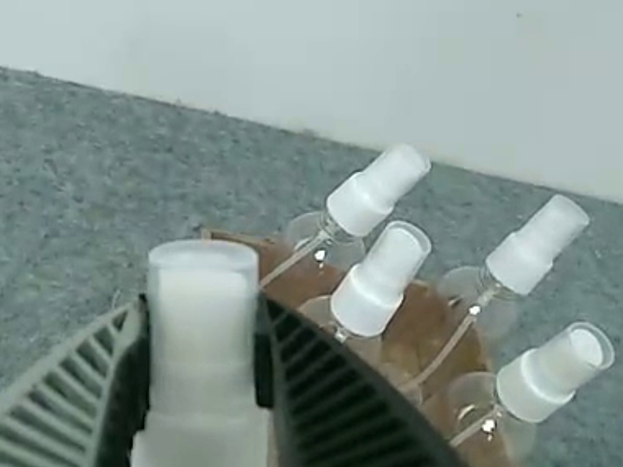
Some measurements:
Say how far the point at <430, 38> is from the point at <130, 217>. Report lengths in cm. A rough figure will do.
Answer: The distance separating the point at <430, 38> and the point at <130, 217> is roughly 25cm.
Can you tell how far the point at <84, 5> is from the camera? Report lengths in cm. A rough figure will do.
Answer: The point at <84, 5> appears at a camera distance of 50cm.
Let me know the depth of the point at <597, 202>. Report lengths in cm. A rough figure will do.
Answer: In camera coordinates, the point at <597, 202> has a depth of 62cm.
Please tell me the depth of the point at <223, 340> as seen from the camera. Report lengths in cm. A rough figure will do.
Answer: The point at <223, 340> sits 13cm from the camera.
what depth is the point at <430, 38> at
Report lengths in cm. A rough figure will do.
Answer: From the viewpoint of this photo, the point at <430, 38> is 54cm away.
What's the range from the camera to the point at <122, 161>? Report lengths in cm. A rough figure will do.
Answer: From where the picture was taken, the point at <122, 161> is about 50cm away.
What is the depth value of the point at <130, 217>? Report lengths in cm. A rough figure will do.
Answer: The depth of the point at <130, 217> is 47cm.
